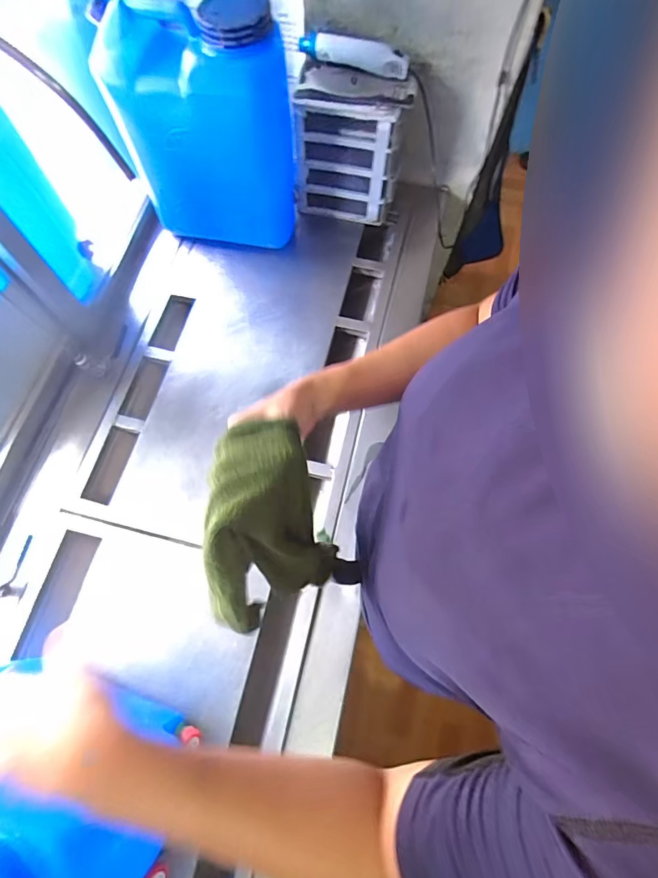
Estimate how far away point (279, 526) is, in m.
0.356
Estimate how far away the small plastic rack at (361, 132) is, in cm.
98.8
